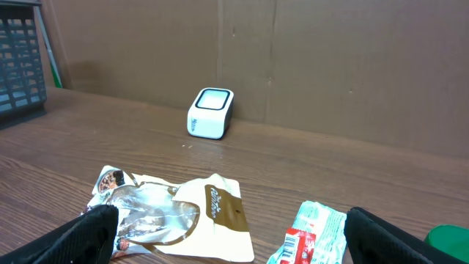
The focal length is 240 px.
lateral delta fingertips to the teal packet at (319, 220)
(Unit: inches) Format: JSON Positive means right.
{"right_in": 4.4}
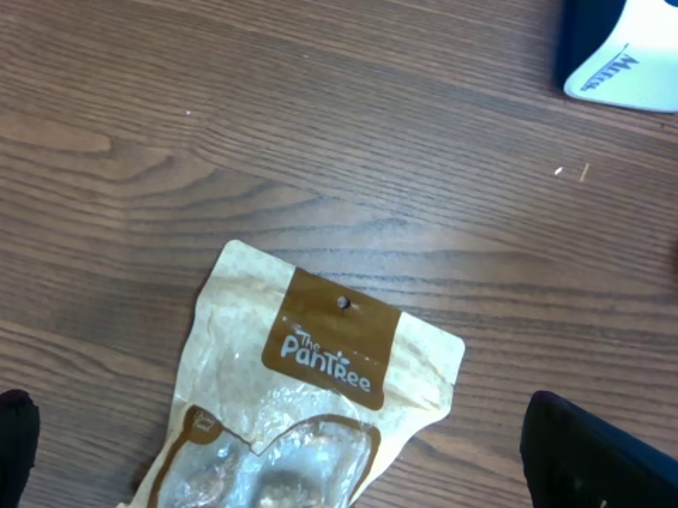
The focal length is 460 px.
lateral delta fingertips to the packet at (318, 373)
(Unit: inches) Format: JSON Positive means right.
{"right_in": 1.0}
